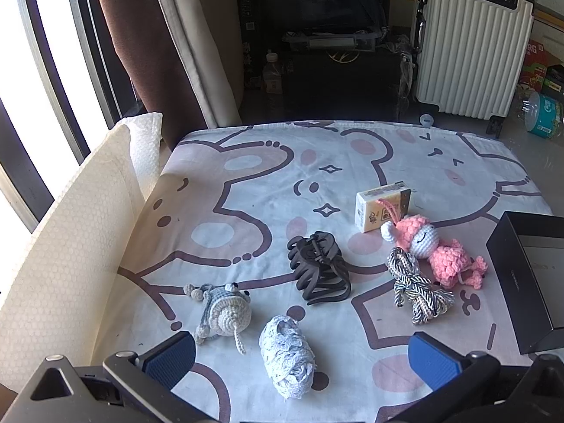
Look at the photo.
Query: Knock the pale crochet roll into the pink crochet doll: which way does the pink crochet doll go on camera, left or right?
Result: right
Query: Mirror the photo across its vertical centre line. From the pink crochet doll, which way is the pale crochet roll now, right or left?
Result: right
